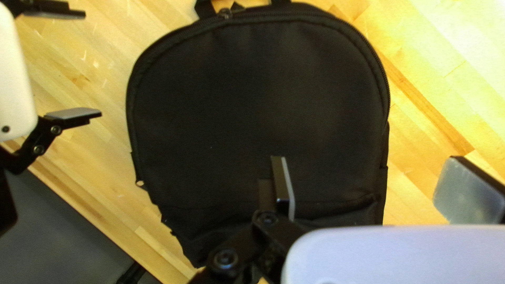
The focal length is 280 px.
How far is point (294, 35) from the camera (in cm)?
27.6
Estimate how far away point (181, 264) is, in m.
0.598
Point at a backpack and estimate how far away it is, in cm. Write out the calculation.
Location: (257, 100)
Endpoints: (132, 157), (389, 95)
Size in pixels = sqrt((389 - 132)^2 + (157 - 95)^2) = 264 px
Physical size ≈ 30.8 cm
Depth = focal length * physical size / size in pixels = 280 * 30.8 / 264 = 32.7 cm
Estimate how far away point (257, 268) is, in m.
0.101
